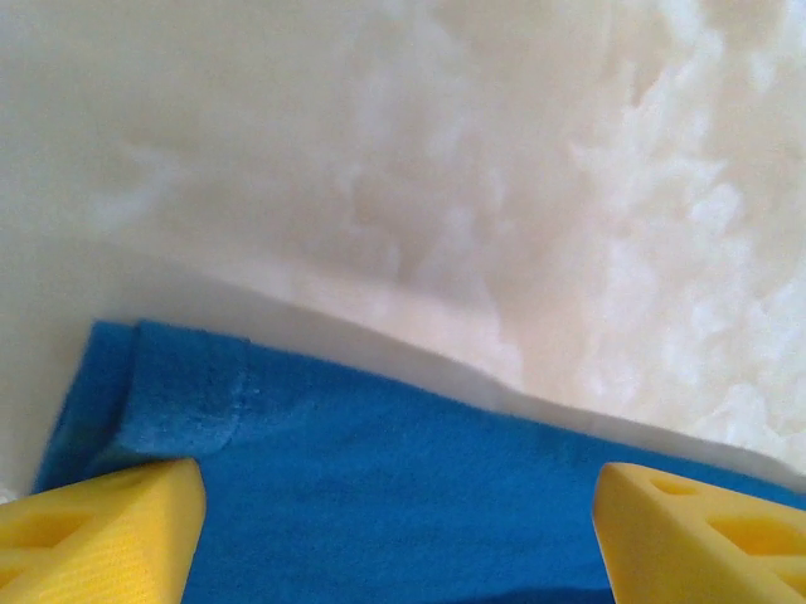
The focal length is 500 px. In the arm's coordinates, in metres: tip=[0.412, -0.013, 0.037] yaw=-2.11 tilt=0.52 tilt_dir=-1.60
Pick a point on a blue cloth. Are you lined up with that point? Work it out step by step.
Blue cloth: at (362, 487)
Where the gripper would land: (358, 440)
Error right in the image ≈ 0.001 m
Error up in the image ≈ -0.013 m
Image right, in the arm's axes = (cos(yaw), sin(yaw)) = (cos(-2.11), sin(-2.11)) = (-0.513, -0.858)
Image up, in the arm's axes = (-sin(yaw), cos(yaw)) = (0.858, -0.513)
Move = error right × image right + error up × image up = 0.001 × (-0.513, -0.858) + (-0.013) × (0.858, -0.513) = (-0.012, 0.006) m
New position = tip + move = (0.412, -0.013) + (-0.012, 0.006) = (0.400, -0.007) m
Distance to move = √((-0.012)² + 0.006²) = 0.013 m
Lined up (within 0.02 m)? 0.013 < 0.02, so yes
